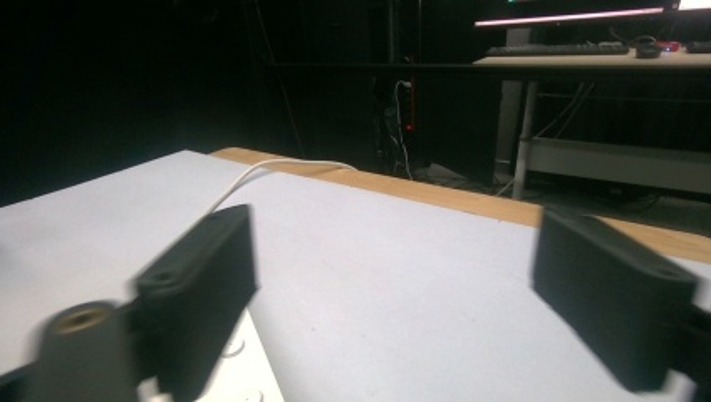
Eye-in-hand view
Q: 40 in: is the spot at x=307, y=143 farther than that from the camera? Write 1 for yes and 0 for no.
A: 1
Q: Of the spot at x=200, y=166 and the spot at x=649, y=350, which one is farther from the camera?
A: the spot at x=200, y=166
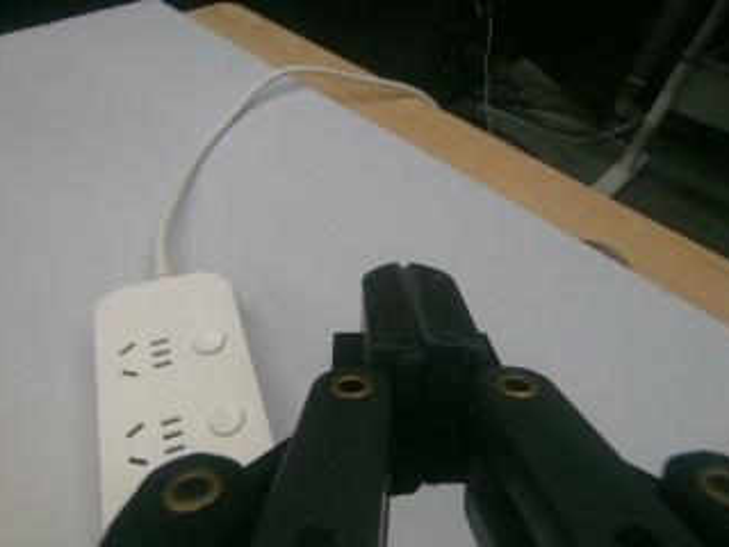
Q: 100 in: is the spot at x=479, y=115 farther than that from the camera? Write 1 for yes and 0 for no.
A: 0
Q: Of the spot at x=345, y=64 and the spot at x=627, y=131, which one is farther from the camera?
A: the spot at x=627, y=131
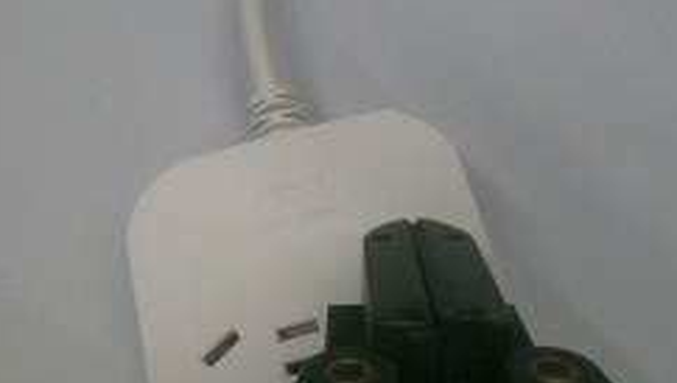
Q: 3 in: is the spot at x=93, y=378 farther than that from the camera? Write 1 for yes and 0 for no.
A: 1
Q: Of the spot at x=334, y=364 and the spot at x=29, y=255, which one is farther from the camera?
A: the spot at x=29, y=255
